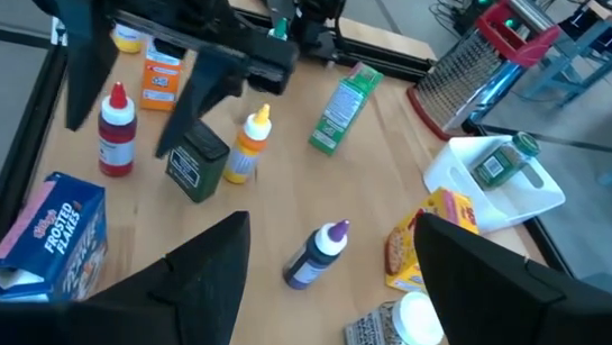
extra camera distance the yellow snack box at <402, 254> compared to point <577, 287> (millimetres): 368
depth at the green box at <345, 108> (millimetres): 477
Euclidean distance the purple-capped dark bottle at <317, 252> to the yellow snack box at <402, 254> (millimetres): 139
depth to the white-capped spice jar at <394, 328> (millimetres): 313
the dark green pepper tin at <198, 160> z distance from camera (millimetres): 363
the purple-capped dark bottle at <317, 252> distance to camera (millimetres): 343
